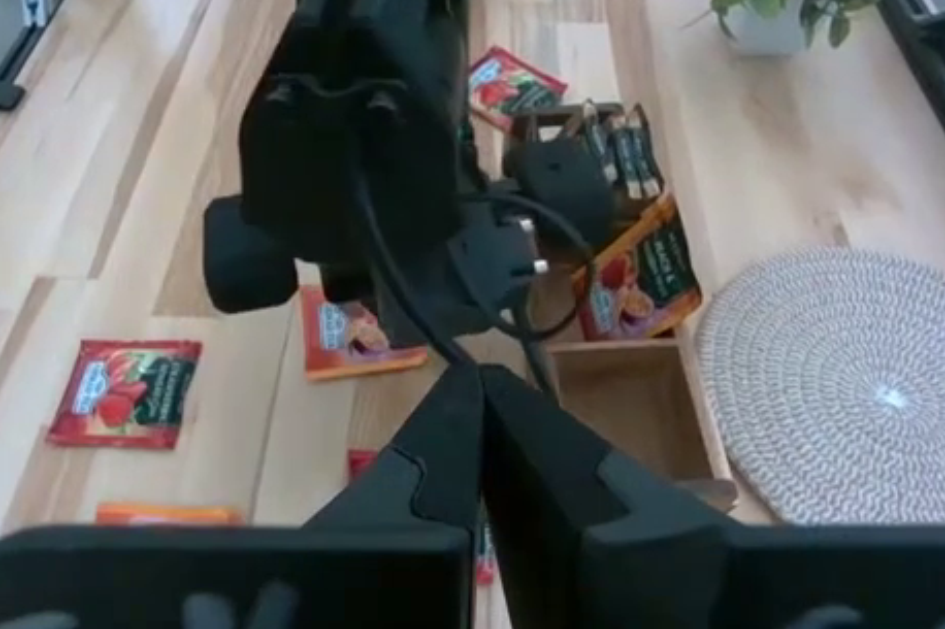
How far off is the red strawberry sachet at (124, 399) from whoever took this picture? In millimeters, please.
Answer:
About 382 millimeters from the camera.
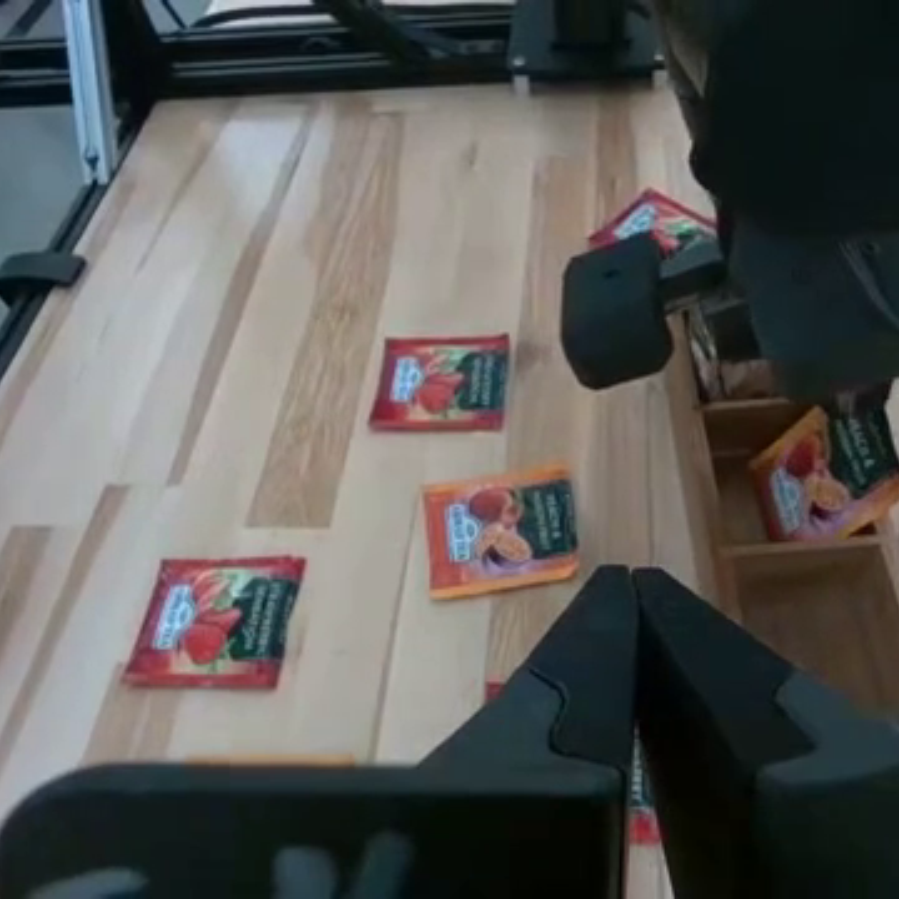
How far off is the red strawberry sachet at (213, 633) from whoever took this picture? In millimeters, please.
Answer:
About 382 millimeters from the camera.
